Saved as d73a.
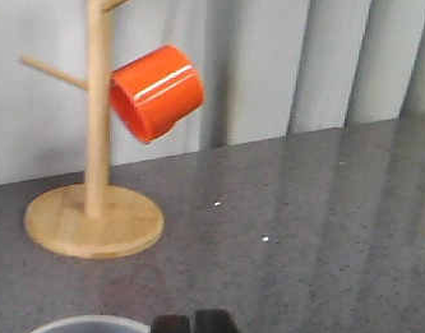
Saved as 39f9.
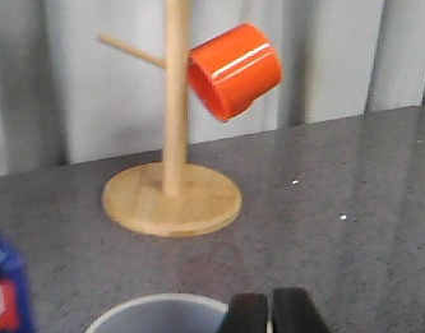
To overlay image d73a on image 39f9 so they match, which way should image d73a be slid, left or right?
right

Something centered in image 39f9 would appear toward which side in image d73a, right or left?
left

